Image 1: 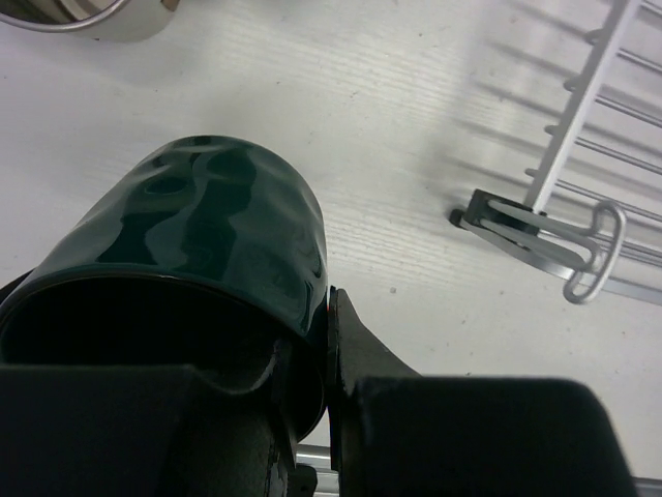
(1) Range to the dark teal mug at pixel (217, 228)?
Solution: I'd estimate 11.1 centimetres.
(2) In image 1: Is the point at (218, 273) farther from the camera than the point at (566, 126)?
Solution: no
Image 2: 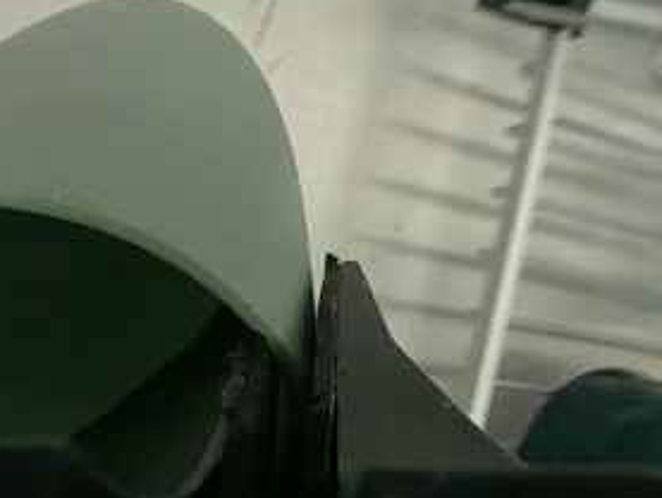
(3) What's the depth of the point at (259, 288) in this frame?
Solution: Around 11.6 centimetres.
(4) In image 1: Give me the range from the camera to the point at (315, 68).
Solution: That's 23.1 centimetres.
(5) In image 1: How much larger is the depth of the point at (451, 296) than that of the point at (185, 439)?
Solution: 26.1 centimetres behind.
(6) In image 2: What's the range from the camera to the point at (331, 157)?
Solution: Close to 36.7 centimetres.
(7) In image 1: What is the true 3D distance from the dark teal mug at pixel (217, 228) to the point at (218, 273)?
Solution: I get 1.9 centimetres.
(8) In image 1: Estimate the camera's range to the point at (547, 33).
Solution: It's roughly 24.3 centimetres from the lens.
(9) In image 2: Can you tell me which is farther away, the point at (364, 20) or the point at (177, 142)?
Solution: It would be the point at (364, 20).
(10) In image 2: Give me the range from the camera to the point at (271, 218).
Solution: 13.3 centimetres from the camera.
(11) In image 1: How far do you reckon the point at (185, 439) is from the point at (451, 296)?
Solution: Best guess: 28.0 centimetres.
